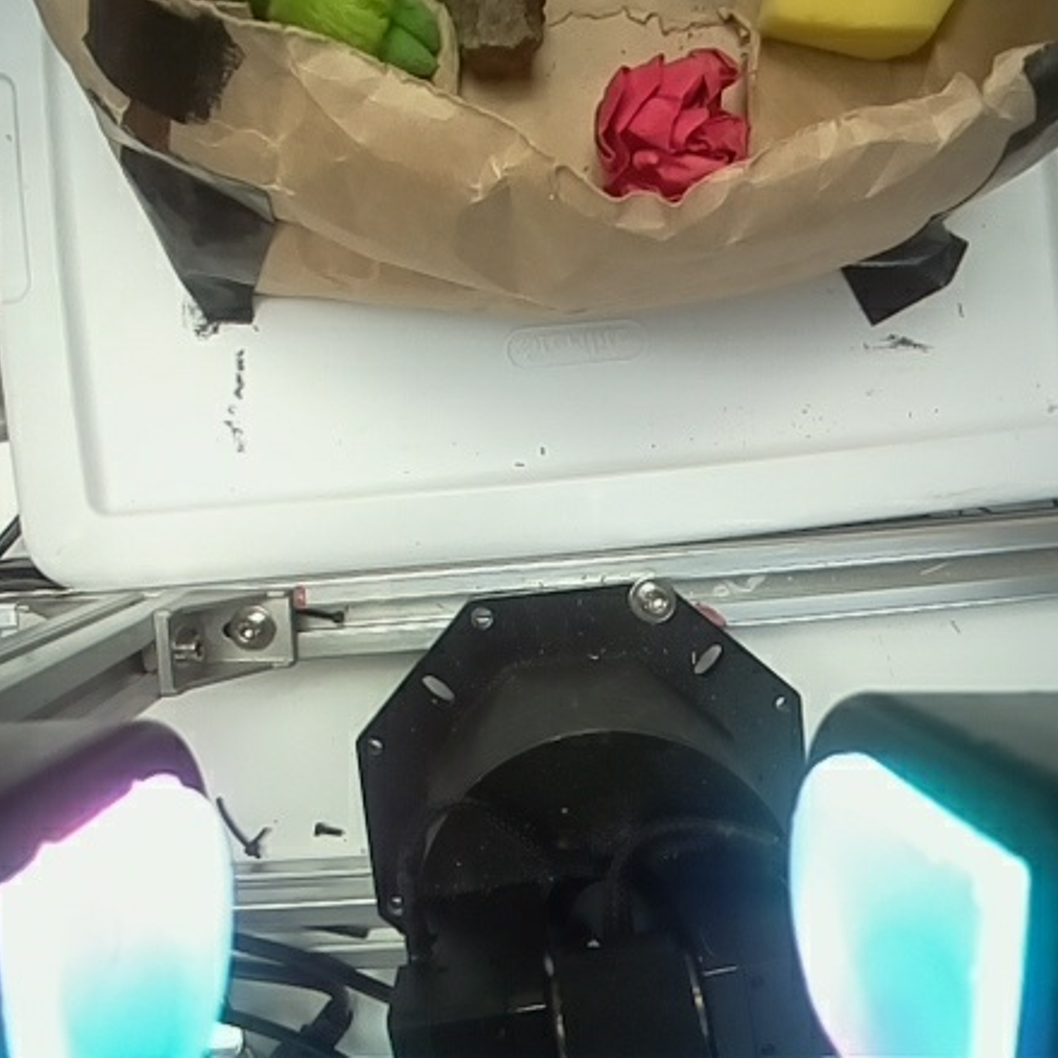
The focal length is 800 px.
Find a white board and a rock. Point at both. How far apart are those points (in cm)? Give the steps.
White board: pixel (595, 421), depth ≈ 29.1 cm
Rock: pixel (498, 15), depth ≈ 25.2 cm
Difference in the image plane ≈ 13.4 cm
Depth difference = 29.1 − 25.2 = 3.9 cm
Straight-line distance = √(difference in the image plane² + depth difference²) = √(13.4² + 3.9²) = 14.0 cm
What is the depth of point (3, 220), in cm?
29.3
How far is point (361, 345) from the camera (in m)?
0.29
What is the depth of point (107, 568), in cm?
30.0
